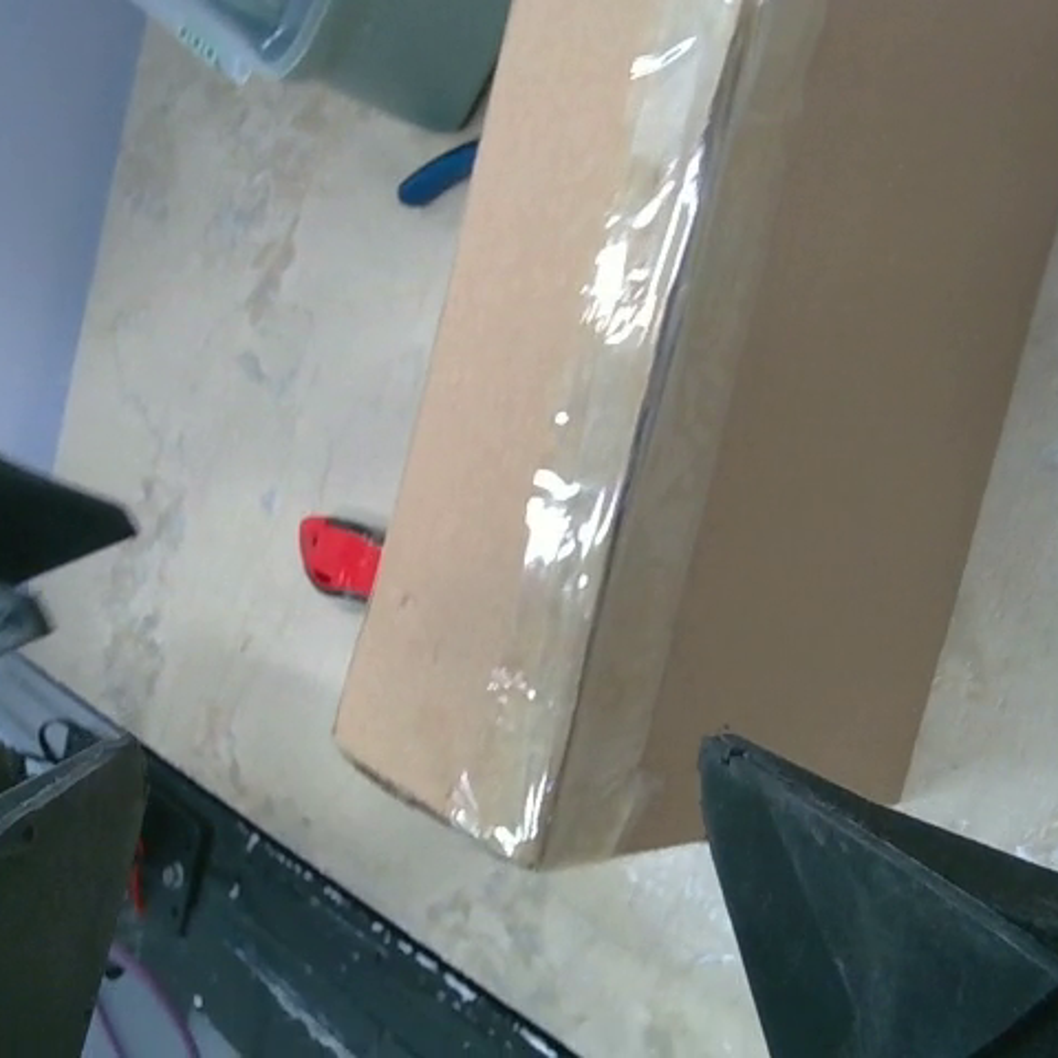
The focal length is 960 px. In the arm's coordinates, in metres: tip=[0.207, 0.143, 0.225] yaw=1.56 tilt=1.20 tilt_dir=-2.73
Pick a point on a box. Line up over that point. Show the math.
Box: at (776, 170)
Spot straight below the gripper: (583, 716)
Error right in the picture ≈ 0.037 m
Error up in the picture ≈ 0.099 m
Picture right, in the arm's axes = (cos(yaw), sin(yaw)) = (cos(1.56), sin(1.56)) = (0.011, 1.000)
Picture up, in the arm's axes = (-sin(yaw), cos(yaw)) = (-1.000, 0.011)
Move = error right × picture right + error up × picture up = 0.037 × (0.011, 1.000) + 0.099 × (-1.000, 0.011) = (-0.099, 0.038) m
New position = tip + move = (0.207, 0.143) + (-0.099, 0.038) = (0.108, 0.181) m
Distance to move = √((-0.099)² + 0.038²) = 0.106 m
Lined up before moving (within 0.02 m)? 0.106 ≥ 0.02, so no
